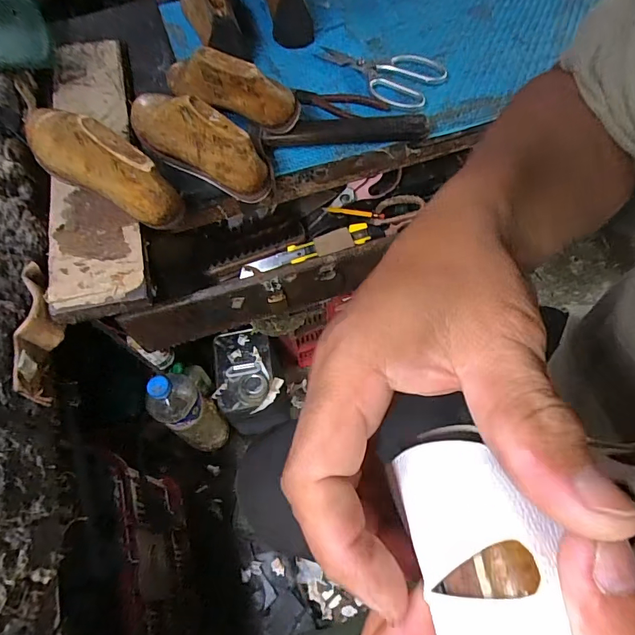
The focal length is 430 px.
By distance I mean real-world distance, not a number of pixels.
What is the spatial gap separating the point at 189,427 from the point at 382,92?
587 millimetres

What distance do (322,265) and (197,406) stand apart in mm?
307

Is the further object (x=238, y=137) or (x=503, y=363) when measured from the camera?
(x=238, y=137)

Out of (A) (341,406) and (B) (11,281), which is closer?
(A) (341,406)

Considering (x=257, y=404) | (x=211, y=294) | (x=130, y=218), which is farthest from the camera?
(x=257, y=404)

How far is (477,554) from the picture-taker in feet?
0.404

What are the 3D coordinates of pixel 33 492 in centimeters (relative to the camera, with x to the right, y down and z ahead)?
(-24.5, 15.1, 36.7)

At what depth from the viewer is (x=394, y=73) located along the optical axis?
0.631 meters

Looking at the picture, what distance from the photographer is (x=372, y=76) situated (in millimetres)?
623

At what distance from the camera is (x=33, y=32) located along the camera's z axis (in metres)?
0.537

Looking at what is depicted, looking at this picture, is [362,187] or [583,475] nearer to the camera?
[583,475]

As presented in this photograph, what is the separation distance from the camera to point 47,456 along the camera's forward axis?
399 millimetres

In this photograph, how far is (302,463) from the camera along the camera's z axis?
0.134 m

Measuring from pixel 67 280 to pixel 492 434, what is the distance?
0.459 meters

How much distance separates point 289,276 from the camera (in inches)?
21.83

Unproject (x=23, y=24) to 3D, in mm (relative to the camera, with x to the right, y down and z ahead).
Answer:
(-365, -364, 528)

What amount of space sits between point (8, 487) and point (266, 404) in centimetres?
44.9

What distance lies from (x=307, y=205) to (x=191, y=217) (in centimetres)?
19.0

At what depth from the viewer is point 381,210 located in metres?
0.661

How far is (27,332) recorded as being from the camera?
41.9 centimetres

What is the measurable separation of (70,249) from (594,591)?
518 millimetres

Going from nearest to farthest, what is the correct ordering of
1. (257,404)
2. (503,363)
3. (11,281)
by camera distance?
(503,363) < (11,281) < (257,404)

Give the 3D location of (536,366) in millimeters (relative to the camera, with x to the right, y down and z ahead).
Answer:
(66, 15, 128)
